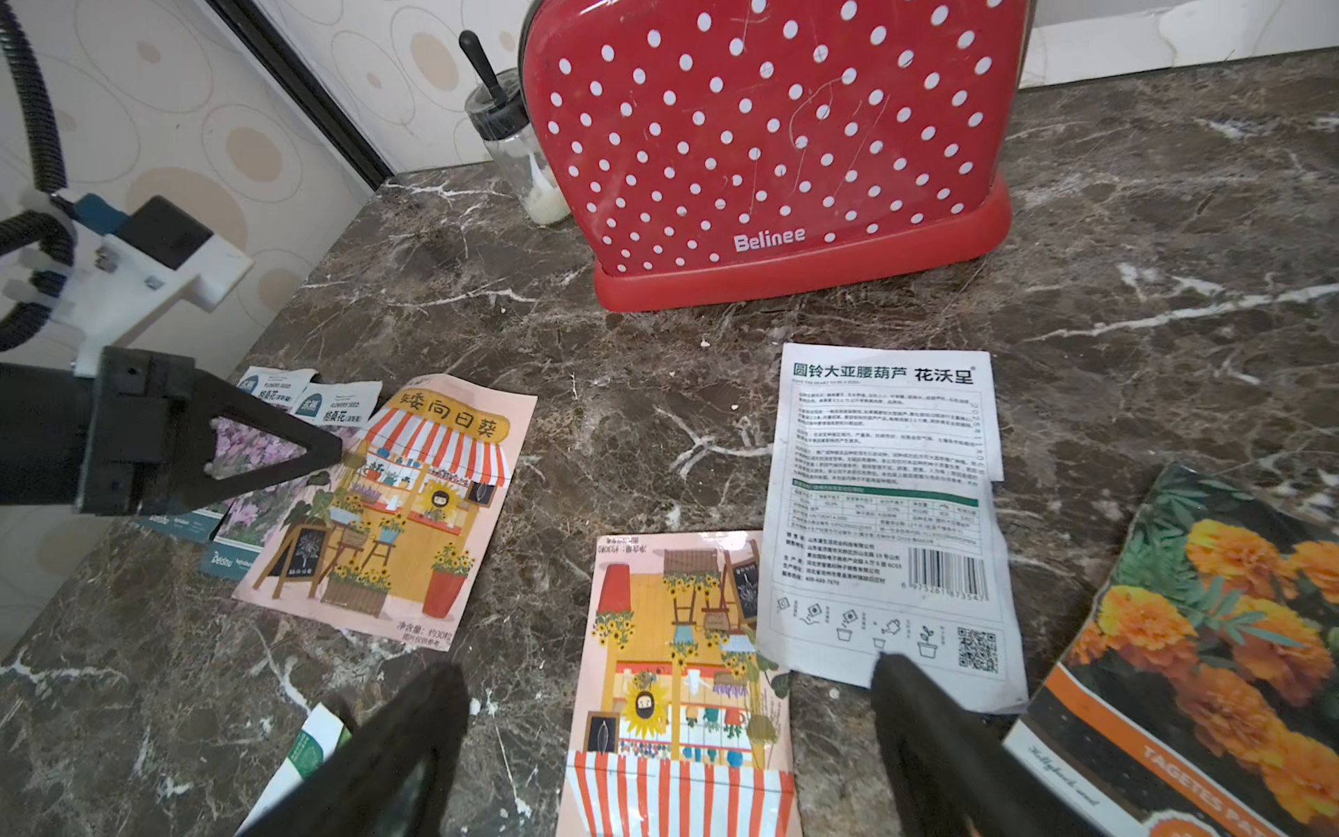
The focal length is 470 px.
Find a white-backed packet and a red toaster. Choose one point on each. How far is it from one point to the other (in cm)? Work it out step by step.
White-backed packet: pixel (887, 506), depth ~ 23.8 cm
Red toaster: pixel (770, 144), depth ~ 24.3 cm
Offset in the image plane ~ 18.4 cm
Depth offset = 24.3 - 23.8 = 0.5 cm
Straight-line distance = sqrt(offset in the image plane**2 + depth offset**2) = sqrt(18.4**2 + 0.5**2) = 18.4 cm
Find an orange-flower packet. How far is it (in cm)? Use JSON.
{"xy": [1216, 637], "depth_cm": 17.8}
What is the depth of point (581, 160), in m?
0.268
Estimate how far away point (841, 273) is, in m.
0.298
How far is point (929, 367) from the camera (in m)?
0.270
